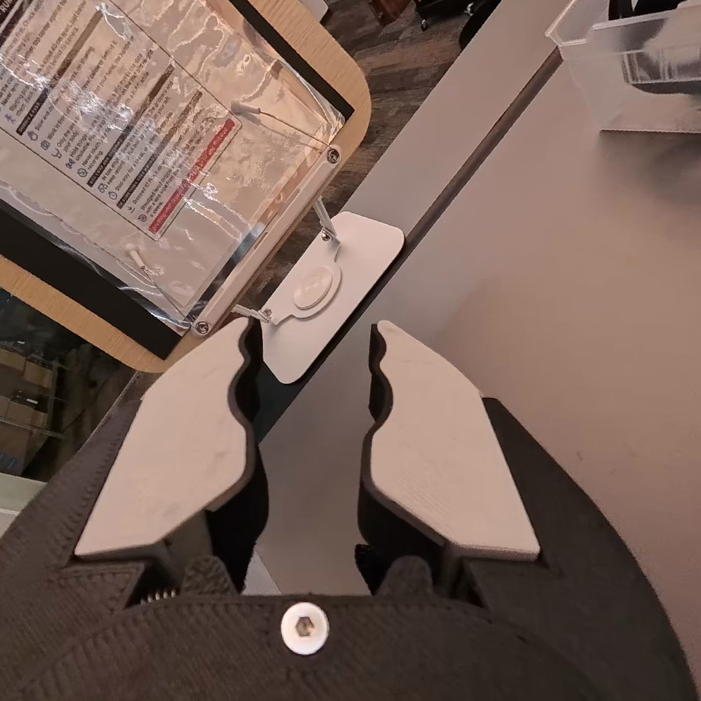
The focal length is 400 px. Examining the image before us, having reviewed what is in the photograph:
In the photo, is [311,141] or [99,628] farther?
[311,141]

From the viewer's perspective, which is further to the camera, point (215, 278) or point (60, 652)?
point (215, 278)

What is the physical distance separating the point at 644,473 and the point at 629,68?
269 mm

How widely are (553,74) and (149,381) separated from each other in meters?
2.70

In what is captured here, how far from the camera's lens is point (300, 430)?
41.9 cm

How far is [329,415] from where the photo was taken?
0.41 m

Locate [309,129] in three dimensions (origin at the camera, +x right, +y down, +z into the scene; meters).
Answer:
(-0.039, -0.193, 0.347)

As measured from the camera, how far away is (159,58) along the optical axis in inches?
11.93

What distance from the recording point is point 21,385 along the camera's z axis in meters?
3.24

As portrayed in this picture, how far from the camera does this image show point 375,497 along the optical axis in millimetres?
72

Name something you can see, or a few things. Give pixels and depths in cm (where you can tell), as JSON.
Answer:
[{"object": "printed sheet", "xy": [89, 91], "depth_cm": 29.4}, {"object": "clear bin", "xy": [691, 71]}]

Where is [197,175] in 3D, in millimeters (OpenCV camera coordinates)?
(-135, -150, 333)

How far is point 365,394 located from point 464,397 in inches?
11.59

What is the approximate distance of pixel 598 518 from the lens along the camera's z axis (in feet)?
0.23

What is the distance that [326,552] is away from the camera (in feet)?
1.10

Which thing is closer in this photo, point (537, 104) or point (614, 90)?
point (614, 90)

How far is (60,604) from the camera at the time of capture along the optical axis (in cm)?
5.1

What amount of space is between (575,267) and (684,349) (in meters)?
0.09
